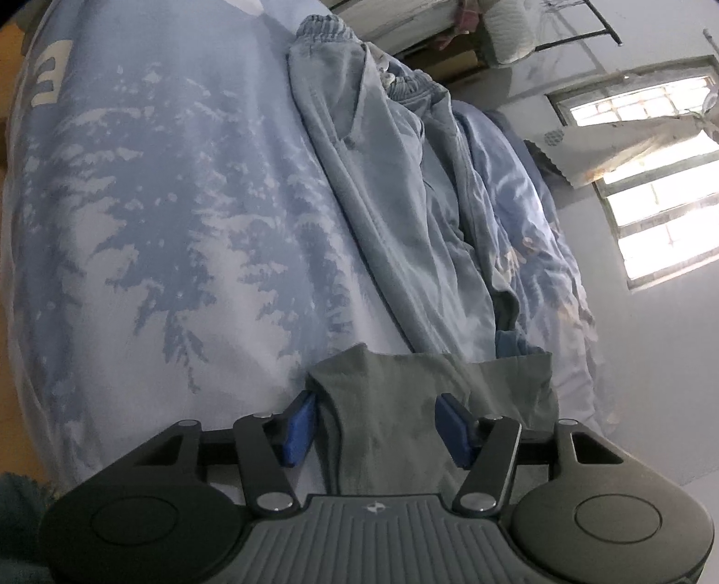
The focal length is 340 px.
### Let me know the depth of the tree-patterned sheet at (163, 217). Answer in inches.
Approx. 4.4 inches.

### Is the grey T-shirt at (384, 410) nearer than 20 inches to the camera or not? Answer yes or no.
Yes.

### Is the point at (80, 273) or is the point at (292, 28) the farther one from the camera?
The point at (292, 28).

